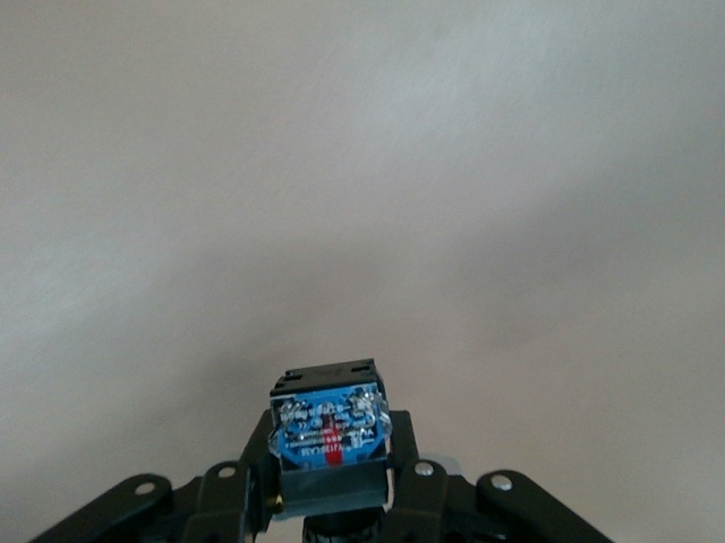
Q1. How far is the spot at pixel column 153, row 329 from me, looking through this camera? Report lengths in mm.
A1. 292 mm

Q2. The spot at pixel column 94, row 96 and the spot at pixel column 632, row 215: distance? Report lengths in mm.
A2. 354 mm

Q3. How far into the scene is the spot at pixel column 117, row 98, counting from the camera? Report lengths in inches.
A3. 10.4 in

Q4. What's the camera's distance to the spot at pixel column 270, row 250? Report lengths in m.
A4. 0.287 m

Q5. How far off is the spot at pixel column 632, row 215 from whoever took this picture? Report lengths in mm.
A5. 295 mm

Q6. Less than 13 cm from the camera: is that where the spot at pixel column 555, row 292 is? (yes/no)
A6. No

